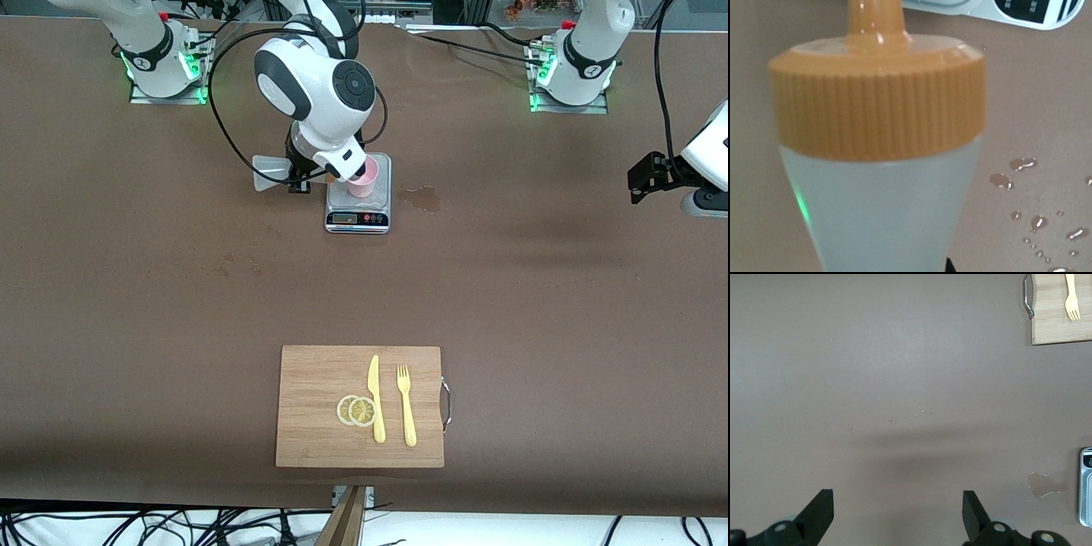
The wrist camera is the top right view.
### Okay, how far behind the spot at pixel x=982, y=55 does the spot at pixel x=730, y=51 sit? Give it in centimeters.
About 4.5 cm

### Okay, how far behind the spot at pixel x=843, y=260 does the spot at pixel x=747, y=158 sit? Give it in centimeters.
About 27.0 cm

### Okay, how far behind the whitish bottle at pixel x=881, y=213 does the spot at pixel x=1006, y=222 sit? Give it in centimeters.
About 25.3 cm

